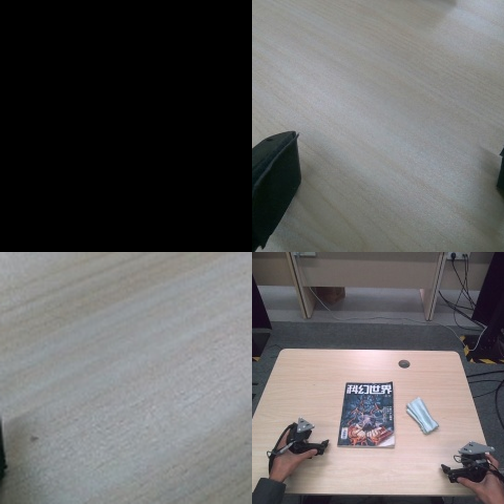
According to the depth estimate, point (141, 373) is eleven centimetres from the camera.
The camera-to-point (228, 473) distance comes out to ten centimetres.
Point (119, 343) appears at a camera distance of twelve centimetres.
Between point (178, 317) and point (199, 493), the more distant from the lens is point (178, 317).
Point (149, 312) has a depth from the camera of twelve centimetres.
